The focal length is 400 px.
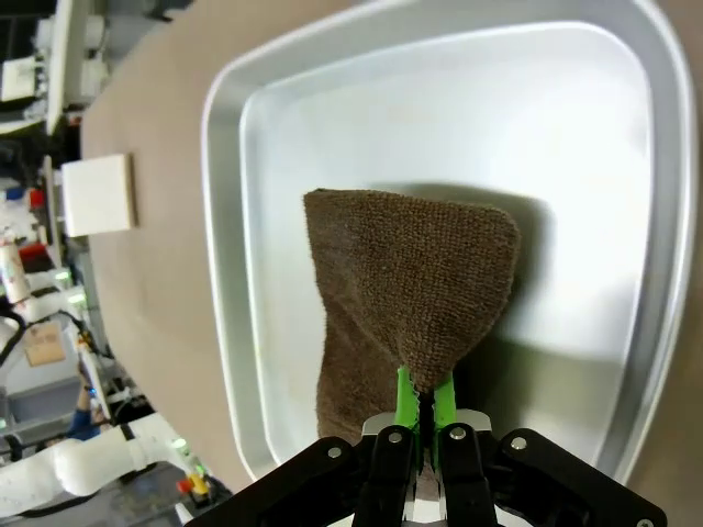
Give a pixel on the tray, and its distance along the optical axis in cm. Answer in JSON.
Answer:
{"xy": [276, 165], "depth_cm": 26.0}

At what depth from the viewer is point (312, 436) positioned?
0.30 meters

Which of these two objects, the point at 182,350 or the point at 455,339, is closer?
the point at 455,339

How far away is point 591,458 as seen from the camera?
146 mm

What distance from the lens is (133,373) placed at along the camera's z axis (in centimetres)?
73.4

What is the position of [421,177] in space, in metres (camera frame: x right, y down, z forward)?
(0.036, -0.047, 0.185)

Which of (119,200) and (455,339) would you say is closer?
(455,339)

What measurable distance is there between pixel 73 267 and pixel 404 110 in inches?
96.88

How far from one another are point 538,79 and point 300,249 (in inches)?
6.87

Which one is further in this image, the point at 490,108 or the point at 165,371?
the point at 165,371

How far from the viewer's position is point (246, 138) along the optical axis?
27.8 cm

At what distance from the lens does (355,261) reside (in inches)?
5.97

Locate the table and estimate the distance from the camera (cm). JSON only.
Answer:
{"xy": [165, 143], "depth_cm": 39.0}

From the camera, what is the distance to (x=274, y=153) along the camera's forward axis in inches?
10.18

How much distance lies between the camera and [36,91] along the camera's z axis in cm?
309.1

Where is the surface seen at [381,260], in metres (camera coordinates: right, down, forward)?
(0.013, -0.005, 0.144)

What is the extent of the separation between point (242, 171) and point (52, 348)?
314.8 centimetres

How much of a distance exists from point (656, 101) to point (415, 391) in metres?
0.14

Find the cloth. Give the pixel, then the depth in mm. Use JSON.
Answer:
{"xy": [406, 287], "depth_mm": 138}

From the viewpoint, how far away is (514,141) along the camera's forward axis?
149mm
